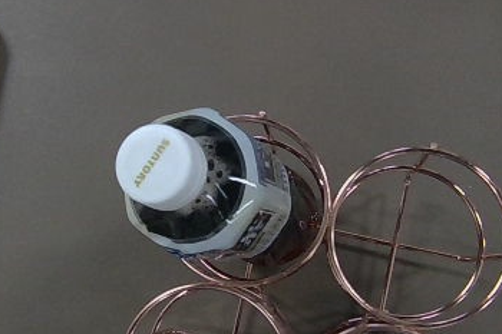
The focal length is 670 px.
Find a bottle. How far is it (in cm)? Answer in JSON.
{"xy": [208, 192], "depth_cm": 30.1}
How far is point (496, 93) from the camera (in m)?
0.460
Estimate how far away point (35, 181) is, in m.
0.472
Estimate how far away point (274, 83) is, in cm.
47.2
